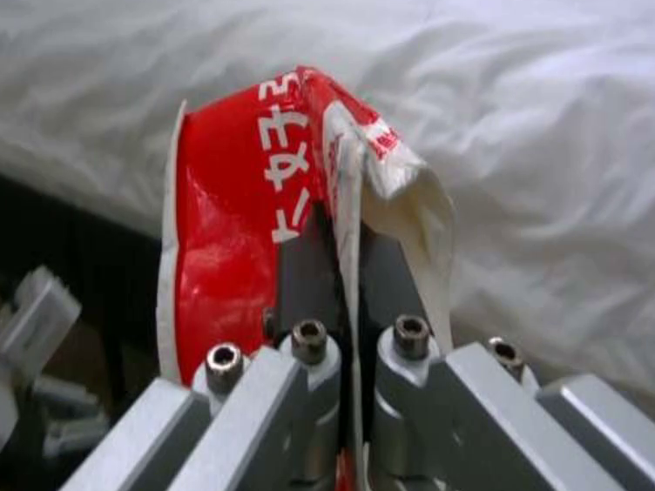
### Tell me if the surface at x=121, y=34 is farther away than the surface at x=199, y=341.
Yes.

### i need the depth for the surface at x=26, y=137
47.7 cm.

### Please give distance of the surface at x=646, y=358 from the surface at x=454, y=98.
21.0 cm.

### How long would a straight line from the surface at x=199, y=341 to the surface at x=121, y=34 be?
41.0 cm.

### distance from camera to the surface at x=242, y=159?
14.5 cm.

